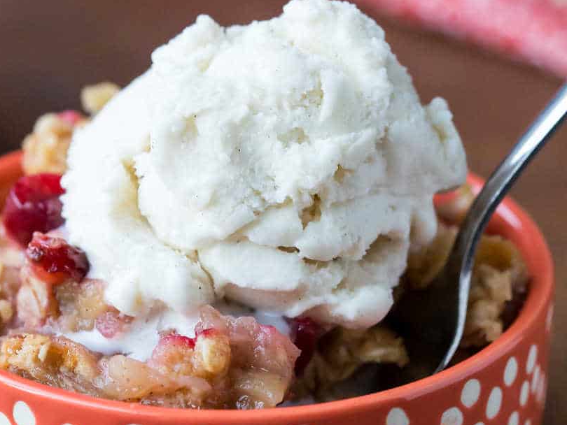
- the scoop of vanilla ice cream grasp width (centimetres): 6.5
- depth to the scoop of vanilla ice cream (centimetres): 36.3
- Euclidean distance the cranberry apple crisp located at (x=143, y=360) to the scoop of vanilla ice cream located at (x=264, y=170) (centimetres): 3.7
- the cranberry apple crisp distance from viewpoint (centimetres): 36.1
